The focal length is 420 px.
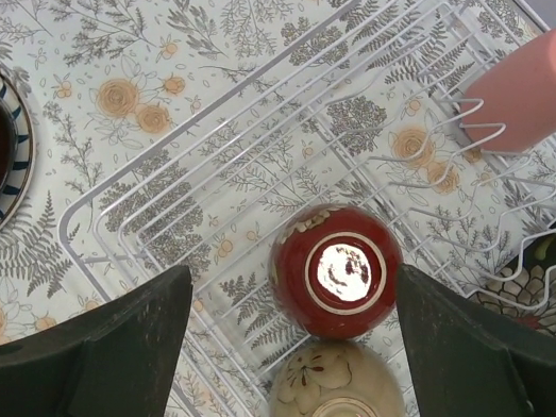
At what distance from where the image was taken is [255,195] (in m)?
0.394

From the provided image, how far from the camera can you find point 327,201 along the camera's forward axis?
39.2 cm

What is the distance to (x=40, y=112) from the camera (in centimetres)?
41.0

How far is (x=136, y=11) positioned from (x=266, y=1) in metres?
0.129

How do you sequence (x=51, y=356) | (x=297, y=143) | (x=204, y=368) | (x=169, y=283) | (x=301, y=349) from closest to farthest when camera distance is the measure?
(x=51, y=356) → (x=169, y=283) → (x=301, y=349) → (x=204, y=368) → (x=297, y=143)

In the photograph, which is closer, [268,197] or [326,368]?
[326,368]

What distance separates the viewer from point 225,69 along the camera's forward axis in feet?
1.358

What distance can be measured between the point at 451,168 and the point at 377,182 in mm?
73

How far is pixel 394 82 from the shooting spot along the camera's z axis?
0.409 metres

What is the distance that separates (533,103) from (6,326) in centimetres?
47.0

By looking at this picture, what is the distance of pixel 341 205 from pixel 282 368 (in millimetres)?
142

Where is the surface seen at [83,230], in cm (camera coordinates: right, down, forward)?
(-17.9, 2.0, 39.2)

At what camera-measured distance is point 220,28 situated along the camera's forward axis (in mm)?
421

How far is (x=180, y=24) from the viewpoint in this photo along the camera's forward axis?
0.422 m

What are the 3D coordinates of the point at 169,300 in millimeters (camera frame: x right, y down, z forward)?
(-32, 27, 125)

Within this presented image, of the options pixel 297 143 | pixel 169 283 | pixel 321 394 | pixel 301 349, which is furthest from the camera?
pixel 297 143

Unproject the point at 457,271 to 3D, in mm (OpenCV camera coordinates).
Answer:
(168, 59, 380)

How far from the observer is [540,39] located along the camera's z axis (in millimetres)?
287

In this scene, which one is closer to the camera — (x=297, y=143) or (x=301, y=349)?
(x=301, y=349)

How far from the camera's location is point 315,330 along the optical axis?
0.313 m

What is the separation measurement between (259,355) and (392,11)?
14.21 inches

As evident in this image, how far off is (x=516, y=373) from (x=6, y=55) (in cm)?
49.8

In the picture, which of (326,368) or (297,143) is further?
(297,143)
